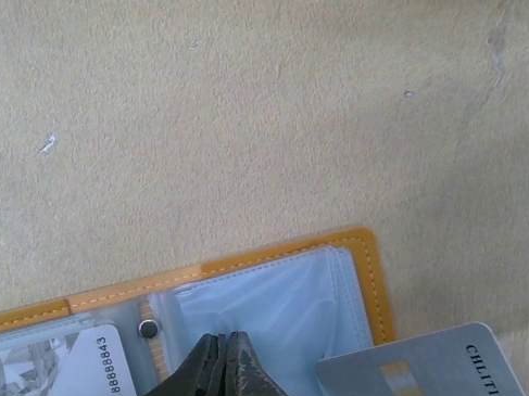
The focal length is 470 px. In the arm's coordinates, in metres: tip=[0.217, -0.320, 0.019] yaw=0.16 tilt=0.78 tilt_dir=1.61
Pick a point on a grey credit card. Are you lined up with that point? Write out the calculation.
Grey credit card: pixel (428, 387)
Spot straight below the gripper: (225, 338)
Offset right in the image ≈ 0.047 m
Offset up in the image ≈ -0.004 m
Image right, in the arm's axes = (cos(yaw), sin(yaw)) = (cos(0.16), sin(0.16)) = (0.987, 0.159)
Image up, in the arm's axes = (-sin(yaw), cos(yaw)) = (-0.159, 0.987)
Move = offset right × image right + offset up × image up = 0.047 × (0.987, 0.159) + (-0.004) × (-0.159, 0.987) = (0.047, 0.004) m
Goal = tip + move = (0.217, -0.320) + (0.047, 0.004) = (0.264, -0.316) m
Distance to move = √(0.047² + 0.004²) = 0.047 m
Lined up (within 0.02 m)? 0.047 ≥ 0.02, so no
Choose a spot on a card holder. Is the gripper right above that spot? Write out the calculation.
Card holder: pixel (297, 292)
Spot straight below the gripper: (225, 338)
Offset right in the image ≈ 0.023 m
Offset up in the image ≈ 0.017 m
Image right, in the arm's axes = (cos(yaw), sin(yaw)) = (cos(0.16), sin(0.16)) = (0.987, 0.159)
Image up, in the arm's axes = (-sin(yaw), cos(yaw)) = (-0.159, 0.987)
Move = offset right × image right + offset up × image up = 0.023 × (0.987, 0.159) + 0.017 × (-0.159, 0.987) = (0.020, 0.020) m
Goal = tip + move = (0.217, -0.320) + (0.020, 0.020) = (0.237, -0.300) m
Distance to move = √(0.020² + 0.020²) = 0.028 m
Lined up (within 0.02 m)? 0.028 ≥ 0.02, so no
